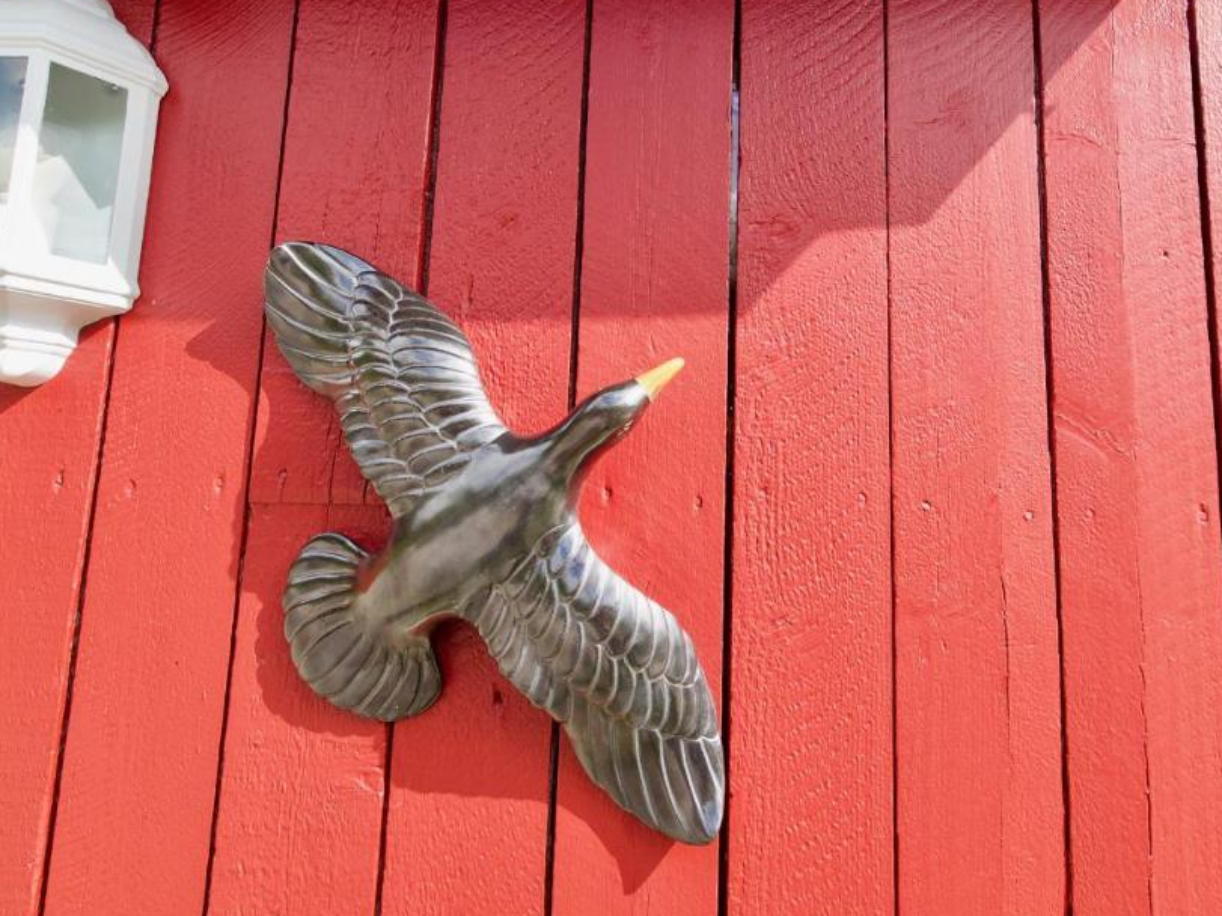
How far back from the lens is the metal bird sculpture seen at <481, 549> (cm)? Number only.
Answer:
82.2
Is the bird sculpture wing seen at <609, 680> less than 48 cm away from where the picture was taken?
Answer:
no
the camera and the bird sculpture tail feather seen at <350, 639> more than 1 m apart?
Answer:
no
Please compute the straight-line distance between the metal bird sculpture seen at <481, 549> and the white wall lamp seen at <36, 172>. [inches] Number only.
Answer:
19.0
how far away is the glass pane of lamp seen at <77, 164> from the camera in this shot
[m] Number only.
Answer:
0.900
